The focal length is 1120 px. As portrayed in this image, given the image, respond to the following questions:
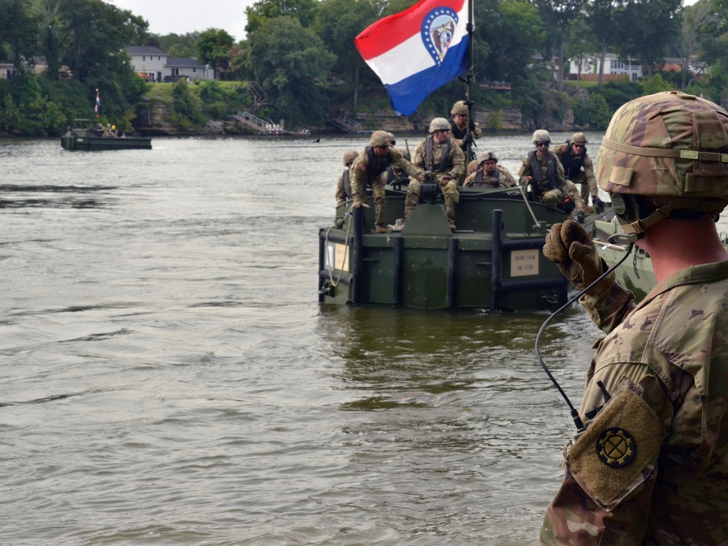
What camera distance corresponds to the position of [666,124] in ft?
8.10

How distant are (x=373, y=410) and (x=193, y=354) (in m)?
3.23

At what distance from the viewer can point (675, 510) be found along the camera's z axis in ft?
7.91

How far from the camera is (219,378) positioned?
35.5 ft

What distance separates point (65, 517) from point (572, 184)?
10.1 meters

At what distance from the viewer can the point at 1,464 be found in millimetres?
8003

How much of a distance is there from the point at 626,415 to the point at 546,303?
12.0 meters

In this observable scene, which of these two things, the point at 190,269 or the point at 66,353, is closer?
the point at 66,353

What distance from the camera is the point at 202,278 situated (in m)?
18.0

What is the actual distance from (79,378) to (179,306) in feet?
14.6

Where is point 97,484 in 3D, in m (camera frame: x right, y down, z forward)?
(-1.77, 1.41, 7.48)

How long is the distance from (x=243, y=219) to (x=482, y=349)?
16.6m

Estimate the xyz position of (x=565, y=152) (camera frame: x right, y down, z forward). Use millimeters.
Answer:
(3043, -1827, 16954)

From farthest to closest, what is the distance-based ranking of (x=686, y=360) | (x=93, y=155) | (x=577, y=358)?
(x=93, y=155) > (x=577, y=358) > (x=686, y=360)

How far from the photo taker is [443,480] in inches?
292

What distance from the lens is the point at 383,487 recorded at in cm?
731

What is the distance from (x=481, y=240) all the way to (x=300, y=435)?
5250 mm

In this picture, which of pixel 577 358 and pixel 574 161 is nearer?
pixel 577 358

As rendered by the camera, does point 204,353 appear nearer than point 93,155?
Yes

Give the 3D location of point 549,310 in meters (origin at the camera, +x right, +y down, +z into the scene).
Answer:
(2.34, 0.47, 14.14)

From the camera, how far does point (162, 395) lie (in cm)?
1003

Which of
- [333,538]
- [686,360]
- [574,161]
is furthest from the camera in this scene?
[574,161]

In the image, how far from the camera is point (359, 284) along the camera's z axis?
46.0ft
